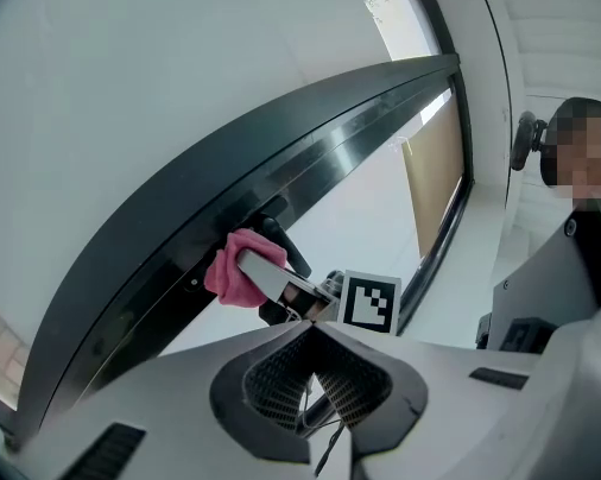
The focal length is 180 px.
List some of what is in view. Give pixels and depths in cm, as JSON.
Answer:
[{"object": "cloth", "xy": [232, 269], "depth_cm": 22.3}]

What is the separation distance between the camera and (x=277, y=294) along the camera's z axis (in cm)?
20.5

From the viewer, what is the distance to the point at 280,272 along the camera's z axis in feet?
0.682

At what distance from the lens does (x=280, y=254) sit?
0.781ft

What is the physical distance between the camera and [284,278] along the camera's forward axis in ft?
0.674

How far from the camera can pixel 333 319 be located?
0.179m

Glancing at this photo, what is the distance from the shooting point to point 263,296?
0.770ft
